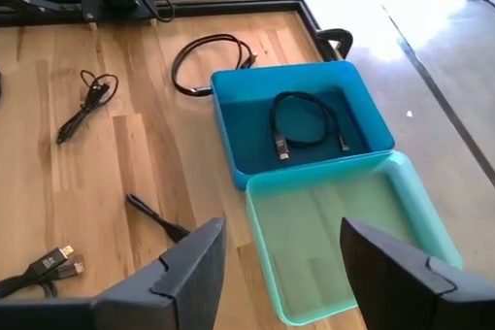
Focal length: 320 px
Is the gripper's left side, from the camera's view, the side facing the connector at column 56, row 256? Answer in JSON. Answer: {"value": "yes"}
Suppose I mirror this picture across its horizontal axis. Would the teal bin at column 367, row 188 then appear on the left or right? Answer in JSON. Answer: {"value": "right"}
